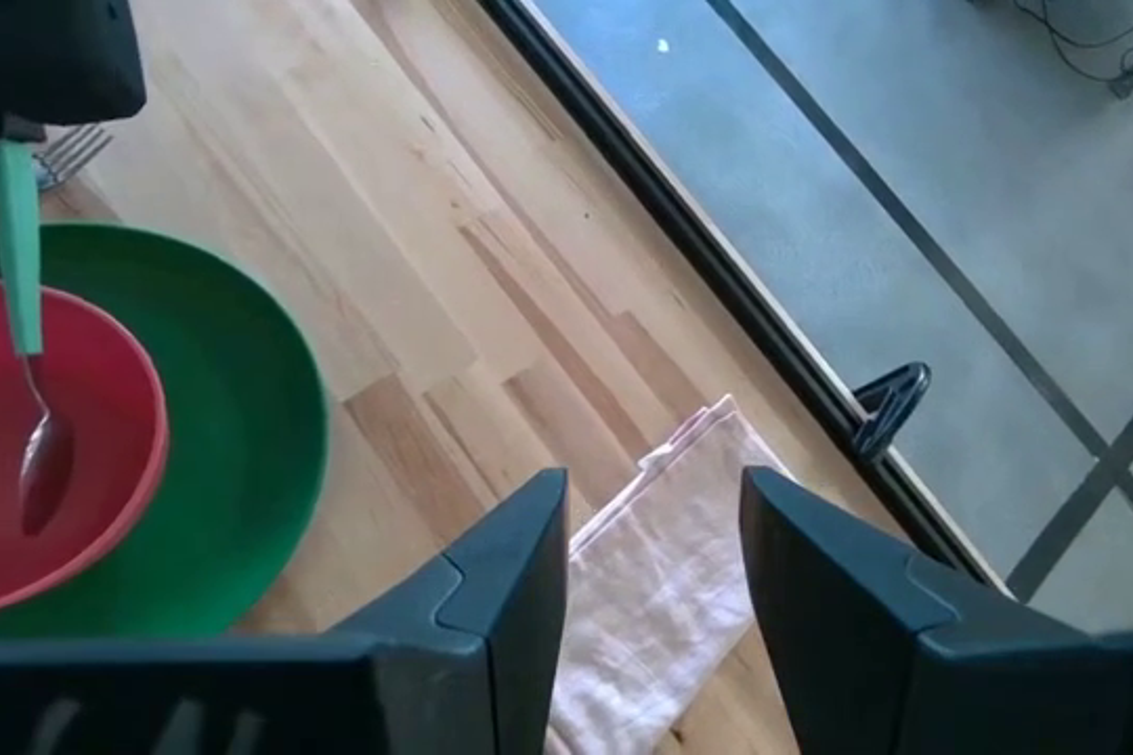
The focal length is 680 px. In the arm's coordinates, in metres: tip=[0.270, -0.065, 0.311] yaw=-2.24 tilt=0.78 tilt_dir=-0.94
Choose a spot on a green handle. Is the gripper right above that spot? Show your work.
Green handle: at (13, 240)
Going straight down, the gripper lands at: (476, 612)
Gap right in the image: about -0.224 m
Gap up in the image: about 0.146 m
Image right, in the arm's axes = (cos(yaw), sin(yaw)) = (cos(-2.24), sin(-2.24)) = (-0.620, -0.784)
Image up, in the arm's axes = (-sin(yaw), cos(yaw)) = (0.784, -0.620)
Move = gap right * image right + gap up * image up = -0.224 * (-0.620, -0.784) + 0.146 * (0.784, -0.620) = (0.253, 0.085) m
Target = tip + move = (0.270, -0.065) + (0.253, 0.085) = (0.523, 0.020) m
Distance to move = sqrt(0.253^2 + 0.085^2) = 0.267 m
Lined up (within 0.02 m)? 0.267 >= 0.02, so no
